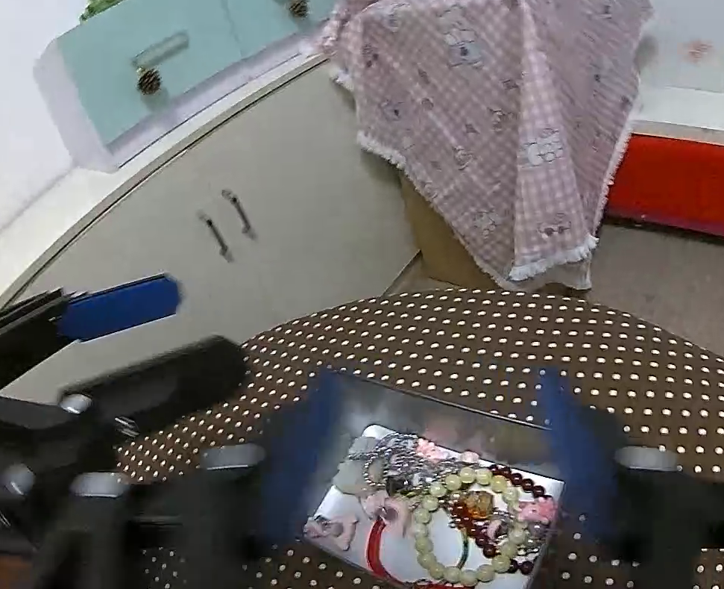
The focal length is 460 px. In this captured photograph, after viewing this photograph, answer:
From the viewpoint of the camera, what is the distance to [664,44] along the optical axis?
3.415 feet

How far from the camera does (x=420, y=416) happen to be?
248mm

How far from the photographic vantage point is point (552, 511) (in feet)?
0.697

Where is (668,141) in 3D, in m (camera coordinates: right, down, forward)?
(0.812, -0.404, 0.988)

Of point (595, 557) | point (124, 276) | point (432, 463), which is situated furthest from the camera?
point (124, 276)

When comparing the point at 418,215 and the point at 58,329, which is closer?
the point at 58,329

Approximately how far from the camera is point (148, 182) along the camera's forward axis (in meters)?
0.740

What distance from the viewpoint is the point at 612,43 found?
0.917m

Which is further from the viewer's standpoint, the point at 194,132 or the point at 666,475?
the point at 194,132

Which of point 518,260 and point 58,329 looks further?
point 518,260

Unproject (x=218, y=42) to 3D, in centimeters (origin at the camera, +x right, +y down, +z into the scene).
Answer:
(-32.1, -51.5, 83.6)

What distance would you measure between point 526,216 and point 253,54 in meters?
0.688

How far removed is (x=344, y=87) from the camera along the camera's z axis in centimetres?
100.1

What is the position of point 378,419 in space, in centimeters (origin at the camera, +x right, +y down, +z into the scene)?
(0.9, 7.9, 28.5)

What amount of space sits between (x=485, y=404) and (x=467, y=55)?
756 millimetres

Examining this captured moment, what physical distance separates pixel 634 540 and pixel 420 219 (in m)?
1.230

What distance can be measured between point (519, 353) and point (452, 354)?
4.8cm

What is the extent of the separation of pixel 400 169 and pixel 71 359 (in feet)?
2.858

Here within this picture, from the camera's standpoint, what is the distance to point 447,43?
0.813 m

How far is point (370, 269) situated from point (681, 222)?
3.029 ft

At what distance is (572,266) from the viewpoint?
3.345 ft

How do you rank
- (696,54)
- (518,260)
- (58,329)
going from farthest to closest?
1. (696,54)
2. (518,260)
3. (58,329)

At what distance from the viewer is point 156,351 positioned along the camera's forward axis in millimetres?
826
